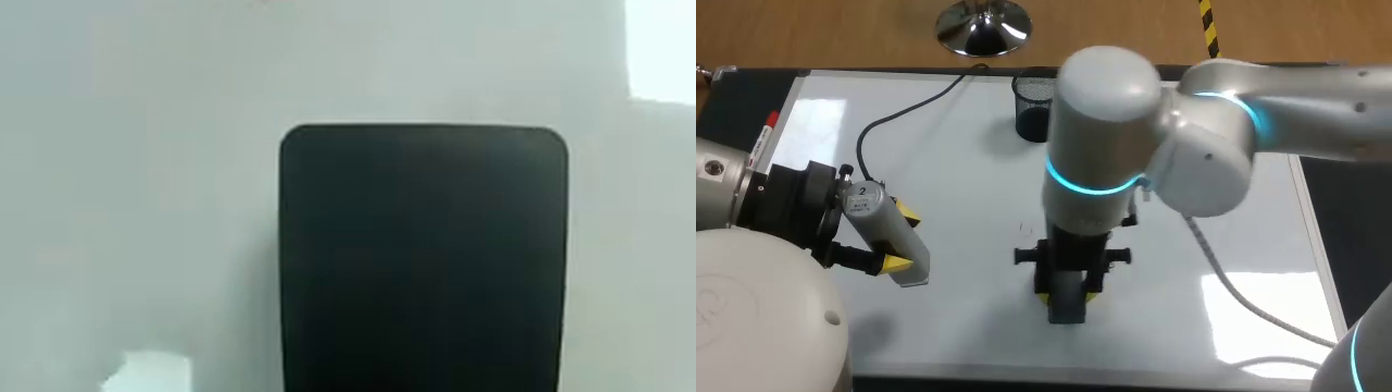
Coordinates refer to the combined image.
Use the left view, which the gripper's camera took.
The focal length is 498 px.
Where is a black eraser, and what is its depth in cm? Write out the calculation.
Position in the image: (421, 274)
Edge pixels: (284, 387), (558, 387)
Apparent size = 558 - 284 = 274 px
True size ≈ 4.8 cm
Depth = focal length * true size / apparent size = 498 * 4.8 / 274 = 8.7 cm
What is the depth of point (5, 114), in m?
0.15
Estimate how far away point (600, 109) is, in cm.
12.9
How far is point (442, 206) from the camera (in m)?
0.08
